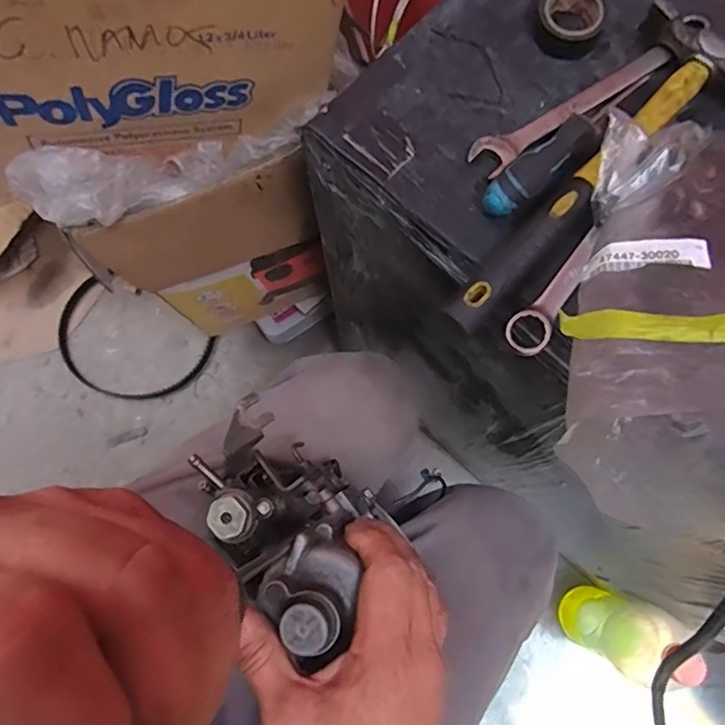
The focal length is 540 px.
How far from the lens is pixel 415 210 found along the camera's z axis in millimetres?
392

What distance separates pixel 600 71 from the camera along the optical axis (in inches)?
16.53

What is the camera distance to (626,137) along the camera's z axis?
363 mm

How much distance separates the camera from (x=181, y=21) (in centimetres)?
42.3

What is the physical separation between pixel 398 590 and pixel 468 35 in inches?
16.13

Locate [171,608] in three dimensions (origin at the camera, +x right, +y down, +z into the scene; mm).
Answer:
(-39, 50, 108)

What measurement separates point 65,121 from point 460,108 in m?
0.33

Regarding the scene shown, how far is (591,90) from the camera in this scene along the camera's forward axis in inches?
16.20

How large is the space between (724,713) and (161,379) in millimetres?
1061

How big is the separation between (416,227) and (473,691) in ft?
1.18

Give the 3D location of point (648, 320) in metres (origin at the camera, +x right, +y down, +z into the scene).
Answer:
(0.129, -0.018, 0.248)

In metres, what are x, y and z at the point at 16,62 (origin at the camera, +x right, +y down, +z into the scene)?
(-0.253, -0.218, 0.407)

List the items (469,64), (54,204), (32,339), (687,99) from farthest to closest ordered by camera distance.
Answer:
(32,339), (54,204), (469,64), (687,99)

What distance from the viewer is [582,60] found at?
0.43m

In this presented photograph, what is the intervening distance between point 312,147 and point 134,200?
20.0cm

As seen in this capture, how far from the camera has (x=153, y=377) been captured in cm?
98.2

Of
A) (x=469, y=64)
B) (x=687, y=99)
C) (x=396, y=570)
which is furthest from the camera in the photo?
(x=469, y=64)

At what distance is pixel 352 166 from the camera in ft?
1.32

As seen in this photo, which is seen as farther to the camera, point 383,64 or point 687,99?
point 383,64

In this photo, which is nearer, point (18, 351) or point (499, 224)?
point (499, 224)

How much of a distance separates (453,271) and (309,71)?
246 millimetres

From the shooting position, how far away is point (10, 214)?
0.94 m

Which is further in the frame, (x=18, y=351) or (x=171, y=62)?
(x=18, y=351)
